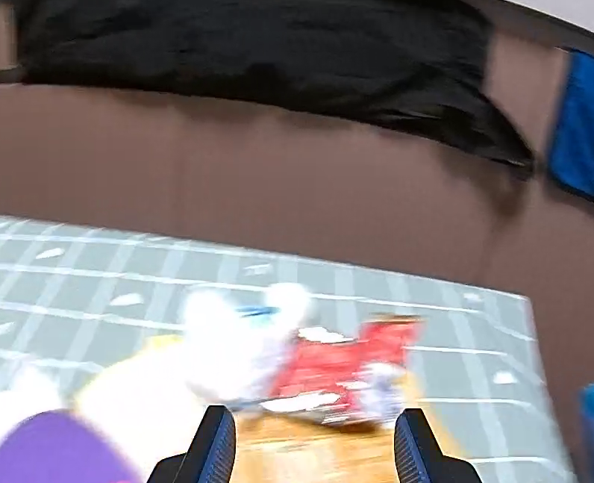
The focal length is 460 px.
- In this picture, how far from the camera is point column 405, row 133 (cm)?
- 52.4cm.
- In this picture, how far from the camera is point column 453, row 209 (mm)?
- 548mm.
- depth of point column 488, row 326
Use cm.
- 35.3cm.
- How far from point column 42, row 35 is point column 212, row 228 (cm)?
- 40.1cm.
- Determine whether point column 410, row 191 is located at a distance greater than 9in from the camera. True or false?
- True.
